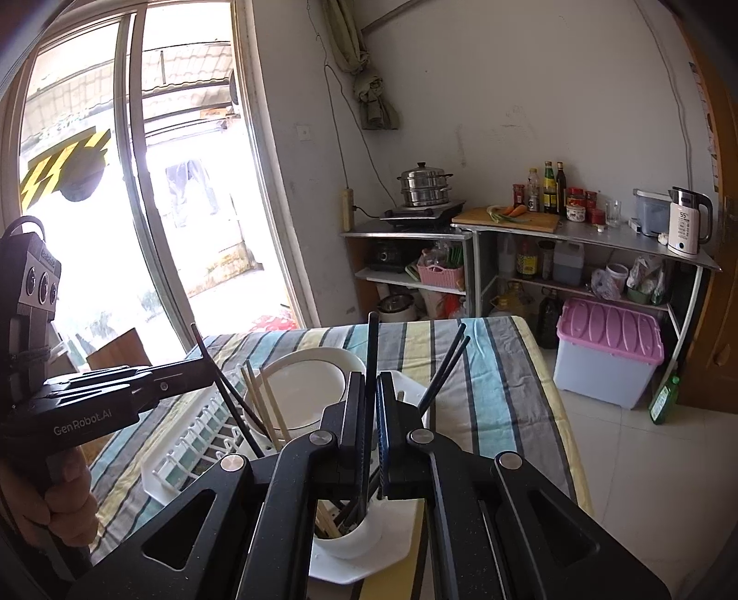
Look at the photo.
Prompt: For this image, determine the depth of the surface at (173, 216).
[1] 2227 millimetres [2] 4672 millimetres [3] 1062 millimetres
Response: [1]

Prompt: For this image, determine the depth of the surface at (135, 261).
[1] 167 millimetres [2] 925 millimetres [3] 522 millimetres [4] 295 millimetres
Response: [2]

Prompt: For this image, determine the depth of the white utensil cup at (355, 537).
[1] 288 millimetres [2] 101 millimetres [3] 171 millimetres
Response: [3]

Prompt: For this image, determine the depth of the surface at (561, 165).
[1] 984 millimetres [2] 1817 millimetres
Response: [1]

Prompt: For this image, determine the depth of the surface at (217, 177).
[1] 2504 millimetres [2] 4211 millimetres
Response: [1]

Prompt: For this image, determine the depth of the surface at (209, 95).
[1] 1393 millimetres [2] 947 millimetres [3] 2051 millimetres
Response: [3]

